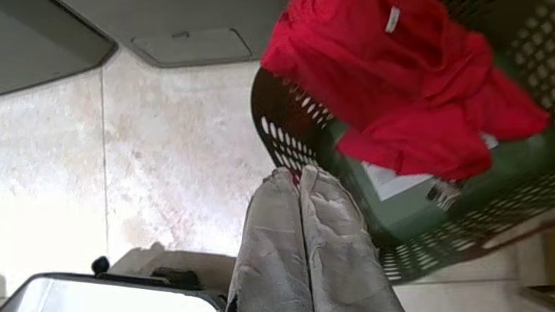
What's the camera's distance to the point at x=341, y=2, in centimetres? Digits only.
50.3

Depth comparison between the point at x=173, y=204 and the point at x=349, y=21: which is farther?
point at x=173, y=204

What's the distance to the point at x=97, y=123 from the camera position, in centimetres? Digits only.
91.8

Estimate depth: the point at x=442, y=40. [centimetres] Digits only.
62.6

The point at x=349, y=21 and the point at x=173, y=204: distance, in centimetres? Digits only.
48.4

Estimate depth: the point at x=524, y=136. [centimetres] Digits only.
76.6

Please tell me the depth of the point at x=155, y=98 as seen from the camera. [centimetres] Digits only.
90.6

